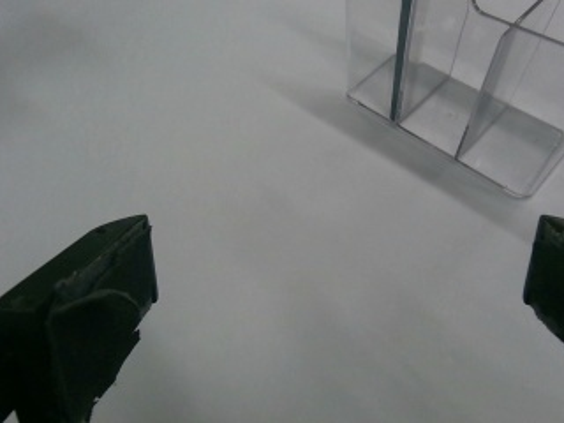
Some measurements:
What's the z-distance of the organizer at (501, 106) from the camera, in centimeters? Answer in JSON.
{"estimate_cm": 17.2}
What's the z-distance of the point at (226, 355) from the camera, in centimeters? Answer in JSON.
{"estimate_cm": 17.8}
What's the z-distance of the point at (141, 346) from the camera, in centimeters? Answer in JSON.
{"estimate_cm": 18.6}
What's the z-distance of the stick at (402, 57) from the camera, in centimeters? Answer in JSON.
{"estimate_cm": 18.9}
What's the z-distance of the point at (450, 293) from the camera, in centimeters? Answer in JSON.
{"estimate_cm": 17.7}
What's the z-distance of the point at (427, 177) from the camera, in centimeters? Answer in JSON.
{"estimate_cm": 21.1}
